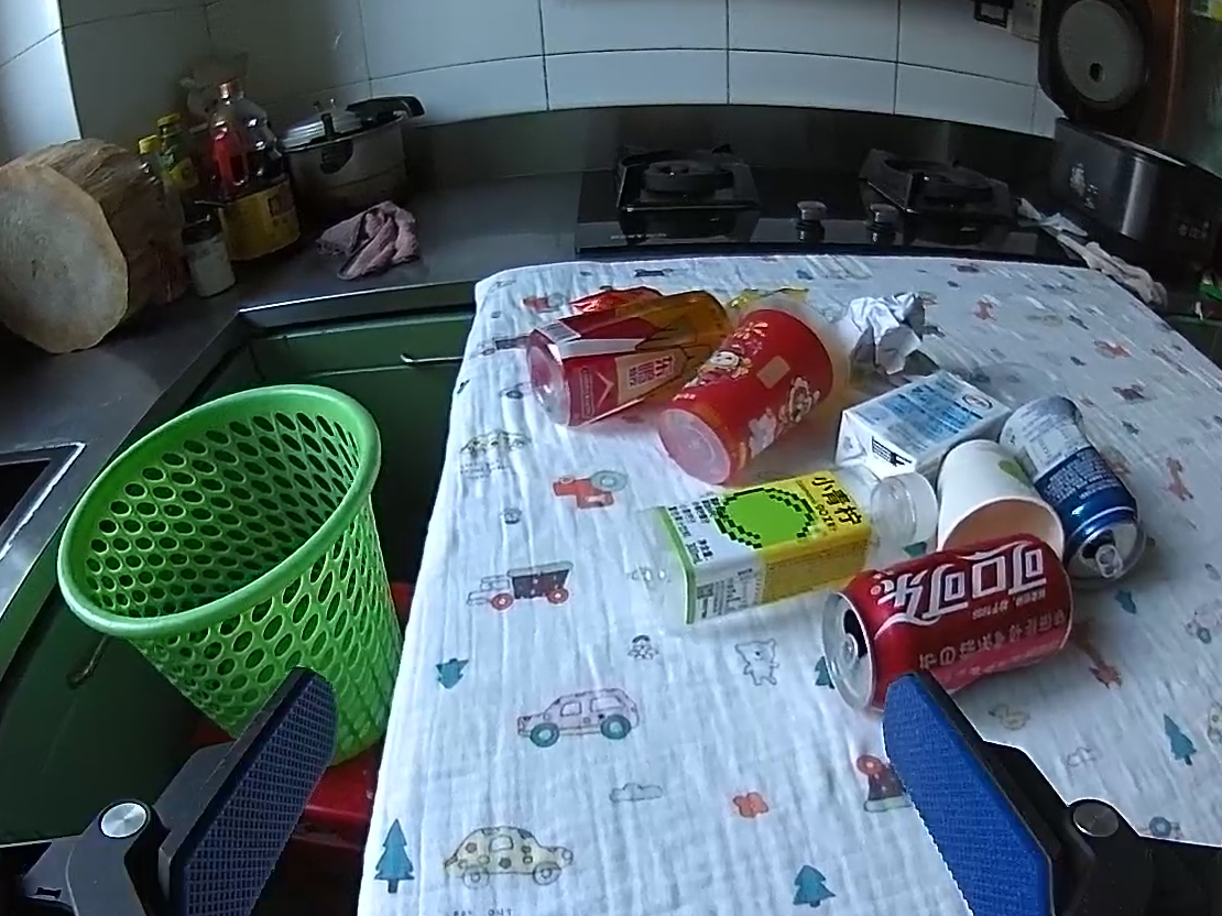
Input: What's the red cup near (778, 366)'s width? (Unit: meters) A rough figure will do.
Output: It's about 0.07 m across.
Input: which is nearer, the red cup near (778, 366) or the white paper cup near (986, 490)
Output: Closer: the white paper cup
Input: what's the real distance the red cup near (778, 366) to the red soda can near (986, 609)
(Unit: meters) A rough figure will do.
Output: 0.20 m or so.
